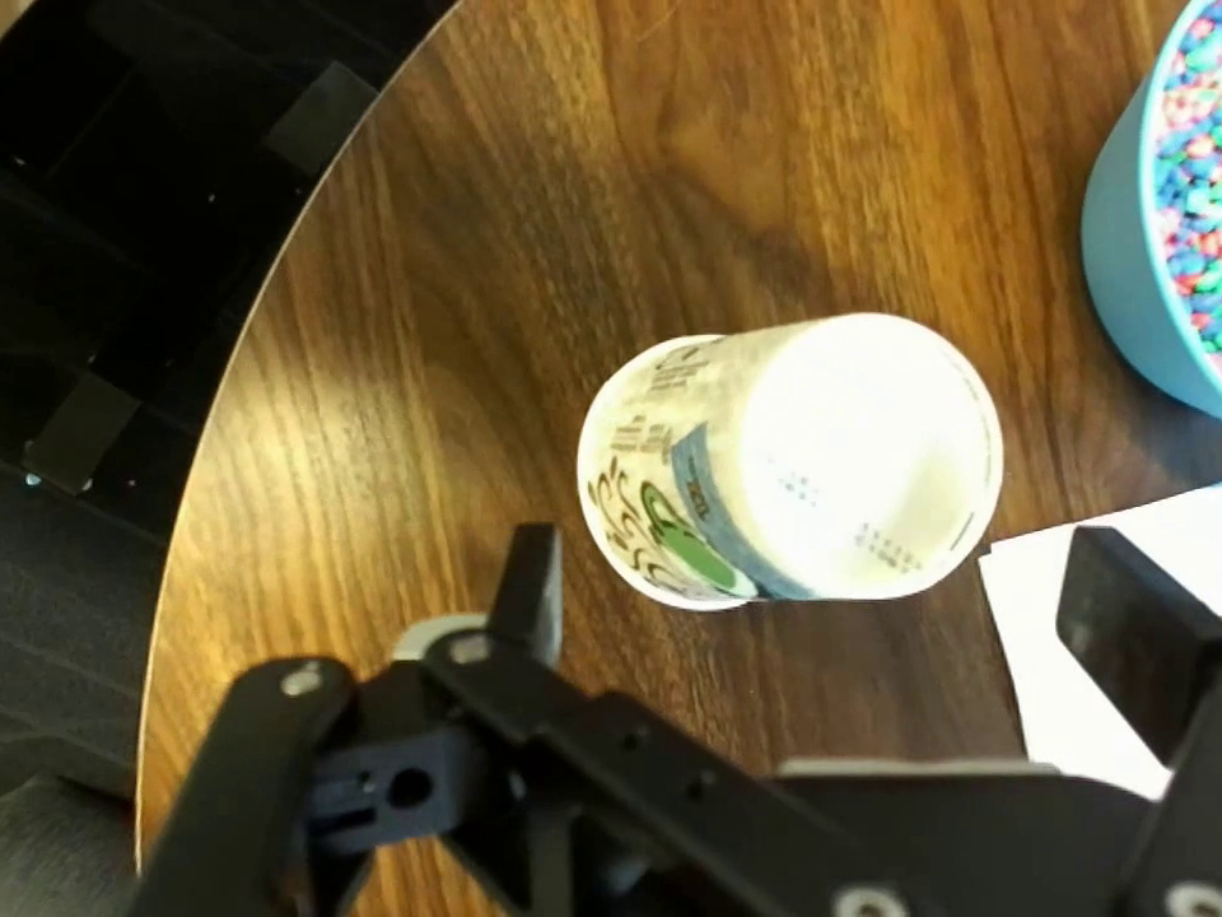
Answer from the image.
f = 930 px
How wide must the gripper open to fit around the white paper cup (cm)? Leave out the unit.
5.7
